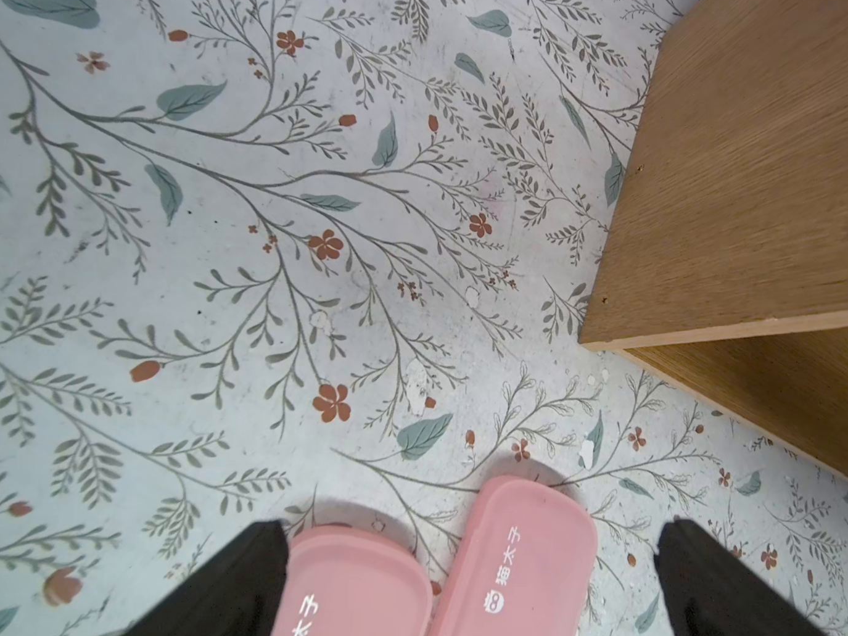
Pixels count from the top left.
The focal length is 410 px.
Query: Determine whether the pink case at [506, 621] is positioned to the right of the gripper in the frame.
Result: Yes
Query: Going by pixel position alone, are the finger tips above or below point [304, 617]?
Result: Above
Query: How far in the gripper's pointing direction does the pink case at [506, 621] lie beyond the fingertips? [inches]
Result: 2.1 inches
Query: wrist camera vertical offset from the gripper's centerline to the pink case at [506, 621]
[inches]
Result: Down: 5.2 inches
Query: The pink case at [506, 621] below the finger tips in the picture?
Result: Yes
